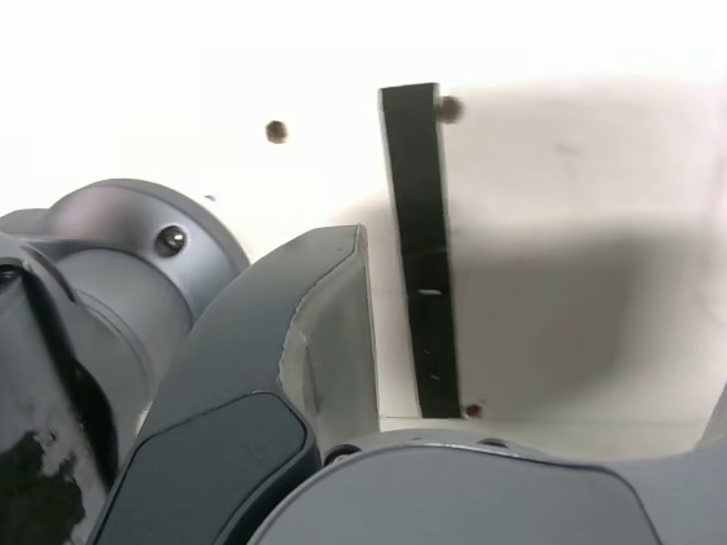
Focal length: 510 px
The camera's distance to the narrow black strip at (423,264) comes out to 8.0 inches.
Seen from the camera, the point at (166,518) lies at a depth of 2.4 inches.
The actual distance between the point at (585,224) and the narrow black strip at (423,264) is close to 2.4 inches.
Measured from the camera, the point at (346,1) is 6.5 inches away.
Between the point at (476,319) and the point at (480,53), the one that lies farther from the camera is the point at (476,319).
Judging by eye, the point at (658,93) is 6.4 inches from the camera.
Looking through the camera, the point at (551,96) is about 6.6 inches away.
